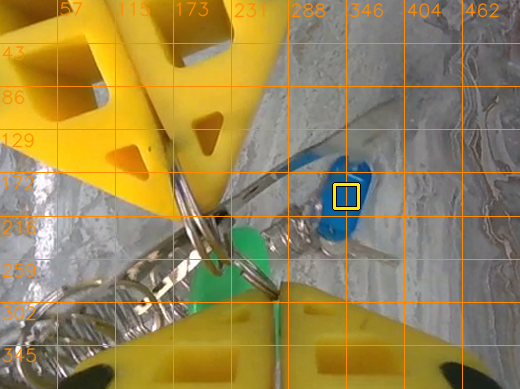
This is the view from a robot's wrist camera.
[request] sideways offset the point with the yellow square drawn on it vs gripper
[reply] 3.7 cm to the right
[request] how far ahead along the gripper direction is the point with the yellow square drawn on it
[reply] approximately 14.4 cm
